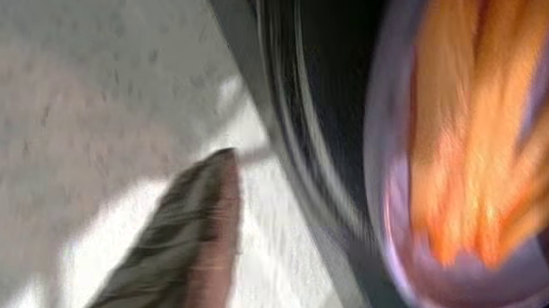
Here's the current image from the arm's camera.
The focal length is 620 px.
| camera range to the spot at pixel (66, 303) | 0.24 metres |
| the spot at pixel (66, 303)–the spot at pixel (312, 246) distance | 0.11 metres |
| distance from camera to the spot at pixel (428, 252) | 0.17 metres |
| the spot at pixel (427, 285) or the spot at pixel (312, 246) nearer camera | the spot at pixel (427, 285) |
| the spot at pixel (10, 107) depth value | 0.20 metres |
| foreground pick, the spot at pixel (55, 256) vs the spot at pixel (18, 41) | the spot at pixel (18, 41) |
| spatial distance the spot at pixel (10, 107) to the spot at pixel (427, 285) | 0.14 metres |
